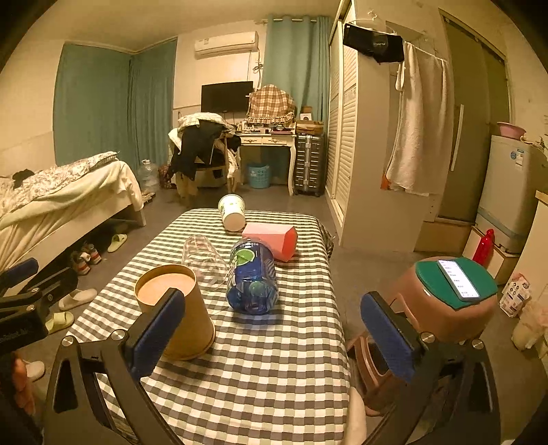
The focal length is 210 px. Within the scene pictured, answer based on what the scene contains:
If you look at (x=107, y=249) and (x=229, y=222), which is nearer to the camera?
(x=229, y=222)

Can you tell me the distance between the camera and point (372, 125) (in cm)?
101.5

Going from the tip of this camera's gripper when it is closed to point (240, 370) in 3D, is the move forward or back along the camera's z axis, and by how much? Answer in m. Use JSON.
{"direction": "forward", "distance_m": 0.062}

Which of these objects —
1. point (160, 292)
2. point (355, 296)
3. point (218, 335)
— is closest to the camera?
point (160, 292)

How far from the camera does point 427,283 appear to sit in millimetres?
379

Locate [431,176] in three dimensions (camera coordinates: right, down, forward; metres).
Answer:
(1.016, -0.345, 1.055)

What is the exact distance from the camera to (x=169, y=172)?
1876 mm

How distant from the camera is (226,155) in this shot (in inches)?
72.83

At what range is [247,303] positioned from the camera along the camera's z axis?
257mm

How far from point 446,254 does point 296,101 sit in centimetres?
235.1

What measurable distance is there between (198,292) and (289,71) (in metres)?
2.838

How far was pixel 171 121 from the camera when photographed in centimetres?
263.9

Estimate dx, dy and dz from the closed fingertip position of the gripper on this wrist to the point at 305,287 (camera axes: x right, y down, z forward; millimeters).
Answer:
(48, 55, 193)

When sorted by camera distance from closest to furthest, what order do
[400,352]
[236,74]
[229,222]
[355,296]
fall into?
1. [400,352]
2. [229,222]
3. [355,296]
4. [236,74]

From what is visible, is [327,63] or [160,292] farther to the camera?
[327,63]

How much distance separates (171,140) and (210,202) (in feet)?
2.489

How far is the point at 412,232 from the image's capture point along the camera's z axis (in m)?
1.269

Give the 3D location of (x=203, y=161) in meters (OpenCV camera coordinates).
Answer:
(-0.568, -0.550, 1.579)

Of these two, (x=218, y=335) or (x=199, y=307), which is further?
(x=218, y=335)

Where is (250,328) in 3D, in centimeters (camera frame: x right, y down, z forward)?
(-3.0, 12.6, 24.9)

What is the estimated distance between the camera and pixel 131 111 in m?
2.536

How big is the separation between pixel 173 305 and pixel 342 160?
1869mm

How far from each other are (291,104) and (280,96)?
175 mm

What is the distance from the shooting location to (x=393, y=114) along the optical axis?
0.969 m

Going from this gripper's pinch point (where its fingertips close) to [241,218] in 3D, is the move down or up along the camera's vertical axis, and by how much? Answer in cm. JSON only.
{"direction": "up", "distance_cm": 6.3}

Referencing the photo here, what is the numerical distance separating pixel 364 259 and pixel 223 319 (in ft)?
3.985

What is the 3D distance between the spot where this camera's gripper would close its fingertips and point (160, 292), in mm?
137
